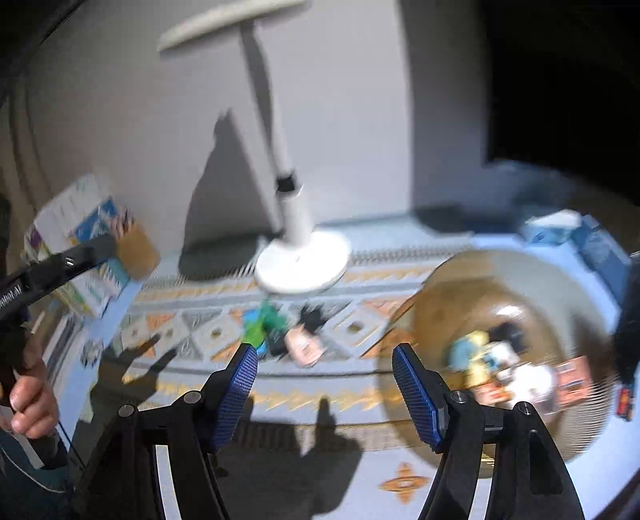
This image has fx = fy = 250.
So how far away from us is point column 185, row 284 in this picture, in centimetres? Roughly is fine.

44

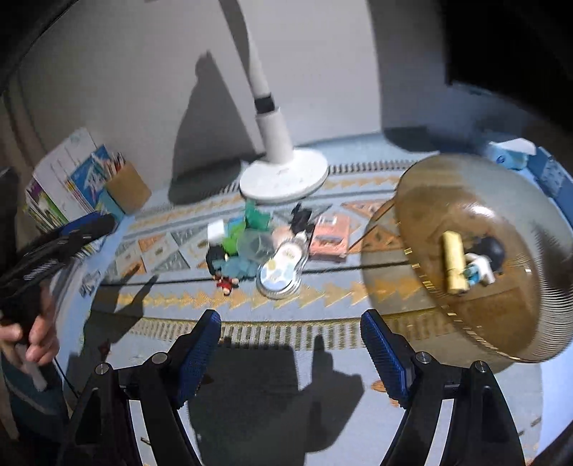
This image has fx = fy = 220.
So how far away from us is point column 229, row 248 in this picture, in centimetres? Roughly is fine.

27

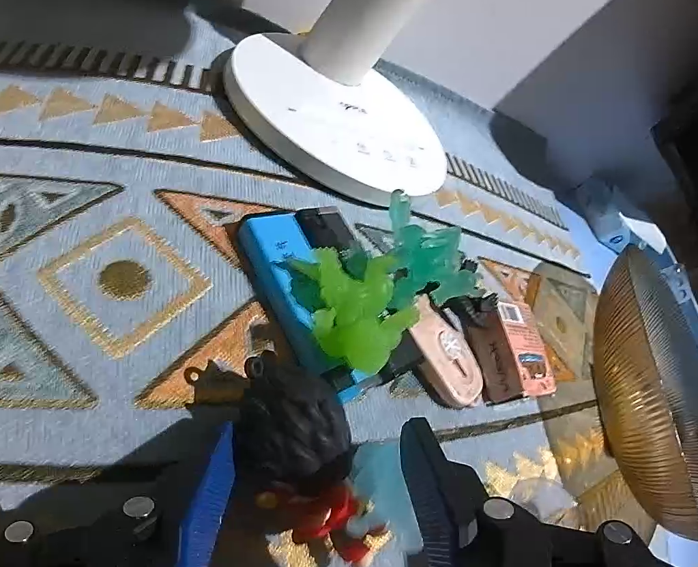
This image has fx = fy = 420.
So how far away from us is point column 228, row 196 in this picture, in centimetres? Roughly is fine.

18

